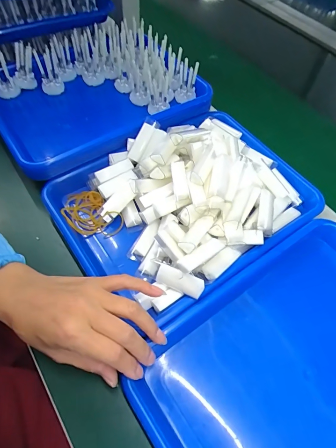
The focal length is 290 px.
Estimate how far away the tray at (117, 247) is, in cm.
39.2
